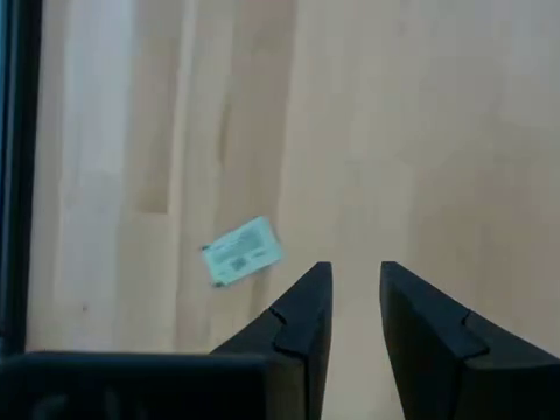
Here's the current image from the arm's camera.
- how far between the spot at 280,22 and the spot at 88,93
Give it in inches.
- Best guess: 7in.
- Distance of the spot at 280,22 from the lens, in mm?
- Roughly 278mm.
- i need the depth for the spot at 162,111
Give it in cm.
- Close to 31cm.
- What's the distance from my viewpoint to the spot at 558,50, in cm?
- Approximately 21cm.
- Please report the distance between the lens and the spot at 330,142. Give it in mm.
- Maybe 265mm.
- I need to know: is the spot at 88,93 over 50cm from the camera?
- no
